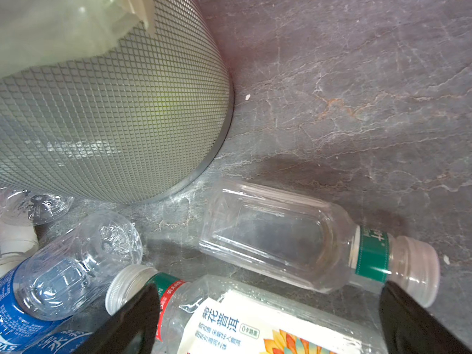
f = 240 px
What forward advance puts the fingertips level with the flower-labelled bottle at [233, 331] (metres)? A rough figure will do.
0.03 m
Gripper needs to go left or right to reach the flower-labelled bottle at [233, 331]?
left
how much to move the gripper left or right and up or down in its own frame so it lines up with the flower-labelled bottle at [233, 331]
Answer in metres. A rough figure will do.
left by 0.02 m and down by 0.07 m
